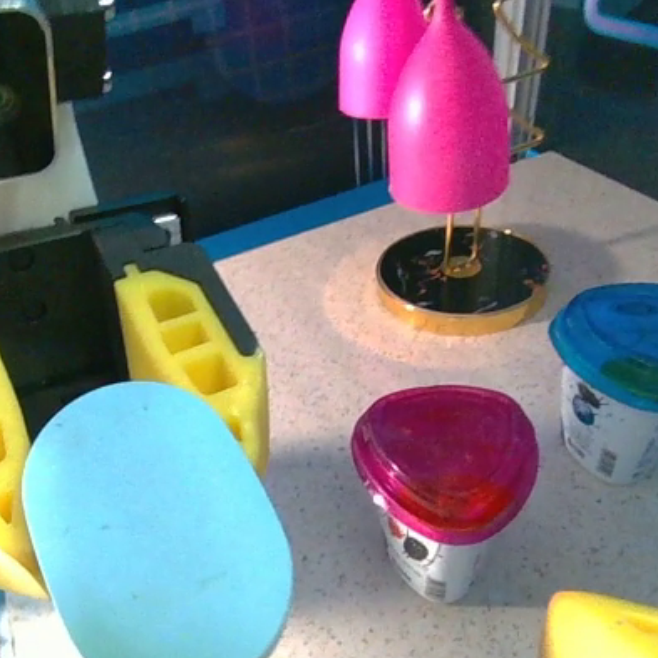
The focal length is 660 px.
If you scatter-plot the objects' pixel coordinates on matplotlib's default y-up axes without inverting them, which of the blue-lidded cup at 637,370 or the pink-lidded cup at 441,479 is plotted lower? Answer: the blue-lidded cup
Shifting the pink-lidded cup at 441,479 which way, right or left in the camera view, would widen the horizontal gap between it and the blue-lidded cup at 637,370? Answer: left
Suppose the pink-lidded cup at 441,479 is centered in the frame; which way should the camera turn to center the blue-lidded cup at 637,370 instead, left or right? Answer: right
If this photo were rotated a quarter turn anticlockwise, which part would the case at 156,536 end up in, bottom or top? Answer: bottom
